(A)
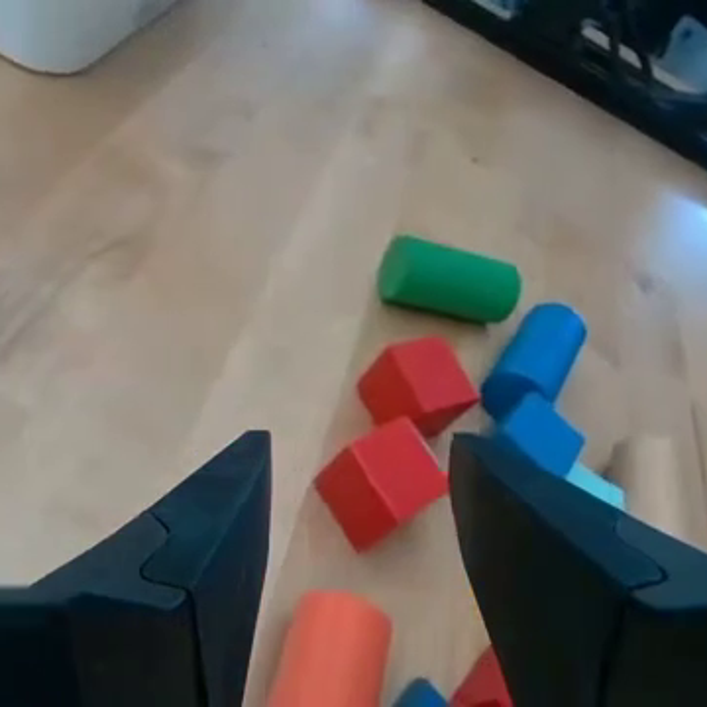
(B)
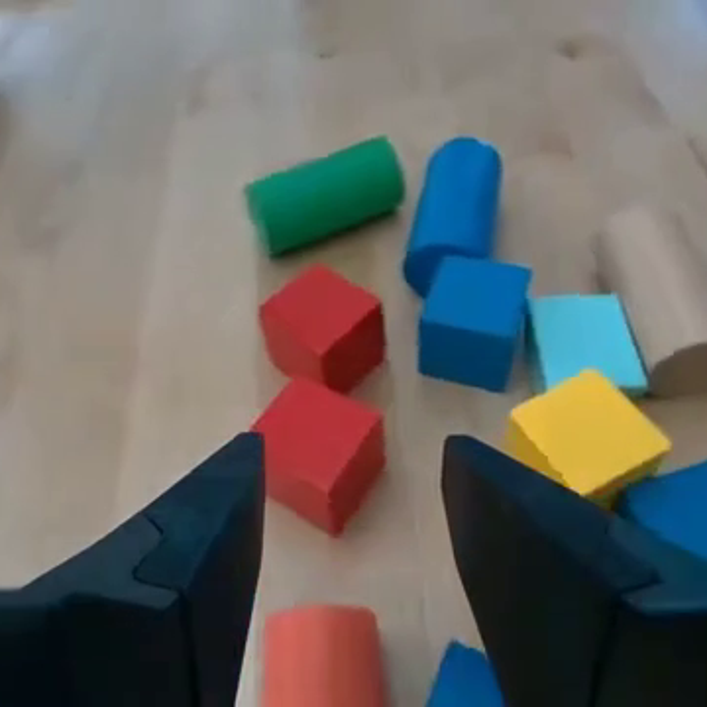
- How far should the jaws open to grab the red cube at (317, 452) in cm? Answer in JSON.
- {"estimate_cm": 3.9}
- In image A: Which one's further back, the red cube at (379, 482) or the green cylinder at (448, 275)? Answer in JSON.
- {"estimate": "green cylinder"}
